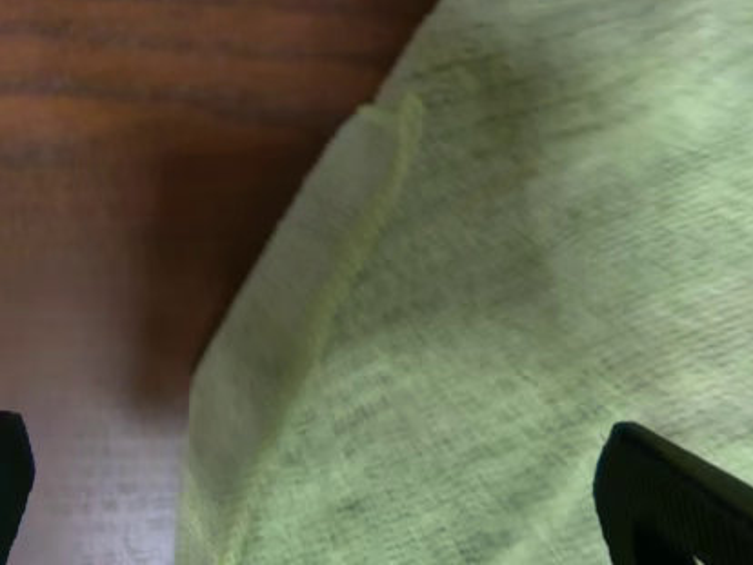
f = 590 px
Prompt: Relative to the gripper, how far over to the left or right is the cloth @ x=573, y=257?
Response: For the cloth: 0.072 m to the right.

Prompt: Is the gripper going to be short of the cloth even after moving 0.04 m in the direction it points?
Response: yes

